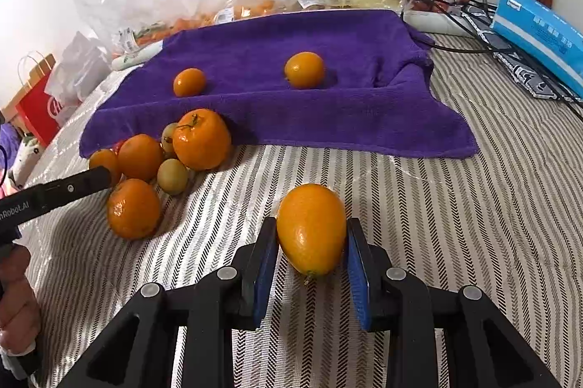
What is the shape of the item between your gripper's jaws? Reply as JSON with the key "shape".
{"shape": "oval"}
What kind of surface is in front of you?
It is a surface covered with a light cloth that has dark stripes.
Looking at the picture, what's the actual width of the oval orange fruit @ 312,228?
I'd put it at 1 inch.
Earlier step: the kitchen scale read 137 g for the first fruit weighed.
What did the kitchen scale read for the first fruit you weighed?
The scale read 137 g for the first fruit.
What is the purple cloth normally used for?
It looks like a towel, which is normally used for drying or wiping things.
